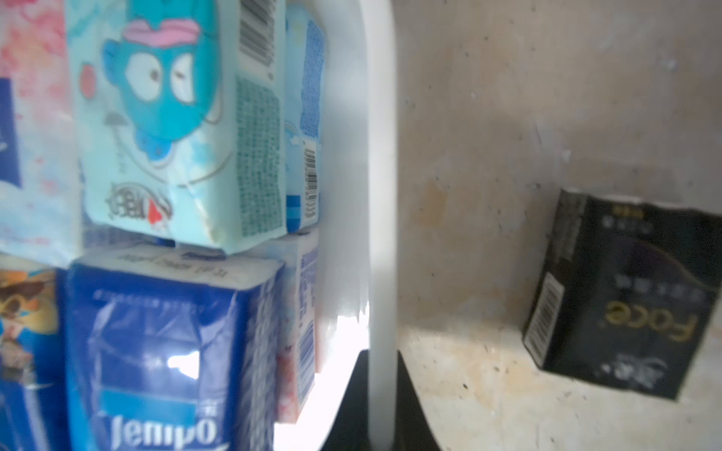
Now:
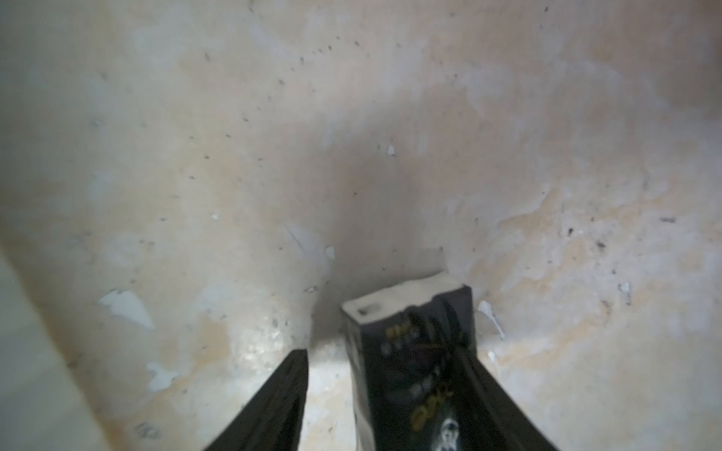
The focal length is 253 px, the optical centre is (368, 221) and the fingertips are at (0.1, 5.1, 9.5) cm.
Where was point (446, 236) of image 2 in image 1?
[701, 172]
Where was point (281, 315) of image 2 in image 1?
[497, 203]
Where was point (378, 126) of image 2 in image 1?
[666, 36]
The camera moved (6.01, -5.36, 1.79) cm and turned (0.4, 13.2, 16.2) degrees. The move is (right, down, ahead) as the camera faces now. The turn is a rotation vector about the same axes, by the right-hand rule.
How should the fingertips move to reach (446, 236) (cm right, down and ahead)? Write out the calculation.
In image 1: (701, 172)
Lens distortion: small
Corrected for the turn = (701, 172) rotated by (-0.4, -13.2, -16.2) degrees = (558, 119)
Disparity in y = 119 - 236 = -117 px
Pixels from centre = 119 - 221 = -102 px
Depth = (focal length * move down - pixels from centre * move ahead) / disparity = (253 * (-5.36) - (-102) * 1.79) / (-117) = (-1356.08 - (-182.58)) / (-117) = -1173.5 / (-117) = 10.0 cm
Right of the camera = (x - centre x) * depth / focal length = (446 - 368) * 10.0 / 253 = 3.1 cm
Down from the camera = (y - centre y) * depth / focal length = (236 - 221) * 10.0 / 253 = 0.6 cm
Offset = (right, down, depth) - fingertips = (3.1, 0.6, 10.0) - (0.1, 5.1, 9.5) = (3.0, -4.5, 0.5) cm
Between the fingers? no
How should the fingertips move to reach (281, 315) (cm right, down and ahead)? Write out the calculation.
In image 1: (497, 203)
Lens distortion: small
Corrected for the turn = (497, 203) rotated by (-0.4, -13.2, -16.2) degrees = (422, 181)
Disparity in x = 422 - 281 = 141 px
Pixels from centre = 422 - 368 = 54 px
Depth = (focal length * move right - pixels from centre * move ahead) / disparity = (253 * 6.01 - 54 * 1.79) / 141 = (1520.53 - 96.66) / 141 = 1423.87 / 141 = 10.1 cm
Right of the camera ~ -3.5 cm
Down from the camera ~ 3.5 cm
Offset = (right, down, depth) - fingertips = (-3.5, 3.5, 10.1) - (0.1, 5.1, 9.5) = (-3.6, -1.6, 0.6) cm
Between the fingers? maybe
